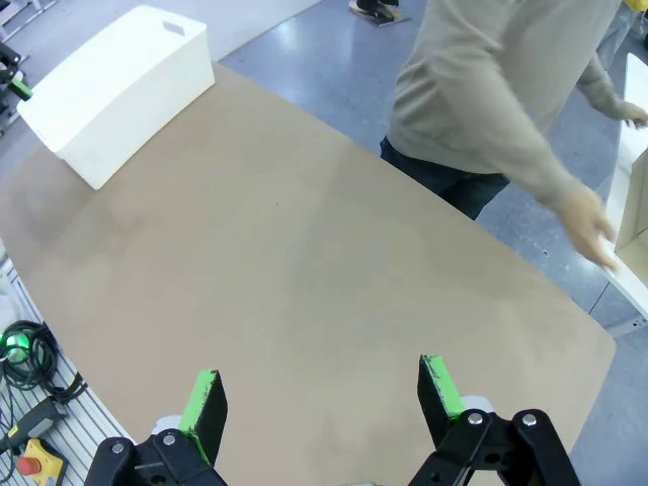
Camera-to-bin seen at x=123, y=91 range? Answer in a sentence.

From the viewpoint of this photo, the bin seen at x=123, y=91 is 19.6 inches away.

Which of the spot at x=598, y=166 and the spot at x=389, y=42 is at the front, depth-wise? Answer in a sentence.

Checking the spot at x=598, y=166 against the spot at x=389, y=42, the one with less depth is the spot at x=598, y=166.

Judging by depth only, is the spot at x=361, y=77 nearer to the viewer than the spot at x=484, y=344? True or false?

False

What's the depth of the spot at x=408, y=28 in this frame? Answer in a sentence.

The camera sees the spot at x=408, y=28 at a depth of 88.6 inches.

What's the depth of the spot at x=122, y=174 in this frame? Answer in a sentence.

Looking through the camera, the spot at x=122, y=174 is about 23.9 inches away.

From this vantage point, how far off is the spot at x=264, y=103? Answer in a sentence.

The depth at the spot at x=264, y=103 is 26.1 inches.

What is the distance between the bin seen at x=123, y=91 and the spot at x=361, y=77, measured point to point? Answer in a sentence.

In the real scene, the bin seen at x=123, y=91 and the spot at x=361, y=77 are separated by 71.4 inches, point to point.

